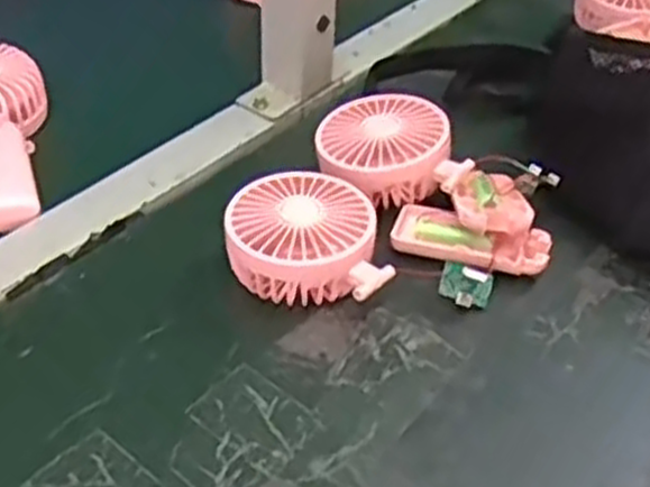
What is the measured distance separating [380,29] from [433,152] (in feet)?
0.77

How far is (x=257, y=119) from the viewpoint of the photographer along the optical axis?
65.2cm

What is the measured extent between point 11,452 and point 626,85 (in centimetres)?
45.1

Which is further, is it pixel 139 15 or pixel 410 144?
pixel 139 15

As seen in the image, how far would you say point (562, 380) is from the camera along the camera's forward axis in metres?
0.48

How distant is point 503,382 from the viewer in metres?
0.48

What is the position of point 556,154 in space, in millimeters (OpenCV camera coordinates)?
(160, -62, 624)

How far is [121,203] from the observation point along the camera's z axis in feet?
1.89

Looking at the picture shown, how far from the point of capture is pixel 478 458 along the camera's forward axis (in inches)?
17.46

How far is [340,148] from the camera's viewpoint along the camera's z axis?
22.84 inches

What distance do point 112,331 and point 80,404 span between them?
49 millimetres

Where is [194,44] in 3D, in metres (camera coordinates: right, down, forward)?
(-0.120, -0.184, 0.826)

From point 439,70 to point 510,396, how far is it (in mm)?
310

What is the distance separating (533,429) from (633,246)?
0.15 metres

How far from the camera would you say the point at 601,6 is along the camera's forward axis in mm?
740

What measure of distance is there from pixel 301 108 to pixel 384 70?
68 mm

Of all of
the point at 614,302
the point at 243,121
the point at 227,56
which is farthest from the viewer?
the point at 227,56

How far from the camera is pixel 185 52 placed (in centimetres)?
83.0

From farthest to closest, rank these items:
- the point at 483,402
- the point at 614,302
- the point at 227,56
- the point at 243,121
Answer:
the point at 227,56, the point at 243,121, the point at 614,302, the point at 483,402

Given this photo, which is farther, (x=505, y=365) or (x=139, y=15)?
(x=139, y=15)

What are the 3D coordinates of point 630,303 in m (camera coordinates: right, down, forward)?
(0.180, 0.035, 0.532)

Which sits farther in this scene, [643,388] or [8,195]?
[8,195]

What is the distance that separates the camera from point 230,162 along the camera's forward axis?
62.5 cm
